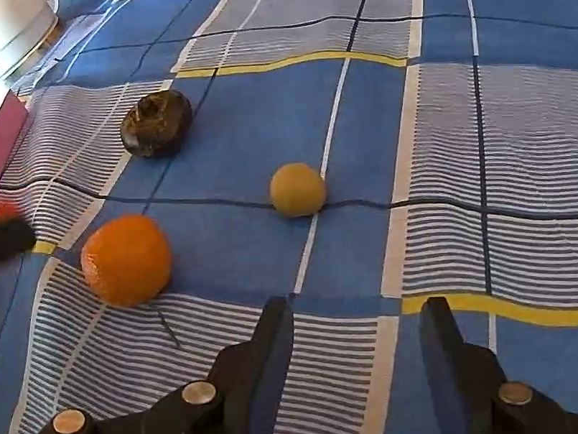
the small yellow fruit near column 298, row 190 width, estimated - 1.0 in.
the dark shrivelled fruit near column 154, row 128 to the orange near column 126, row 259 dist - 3.6 in.
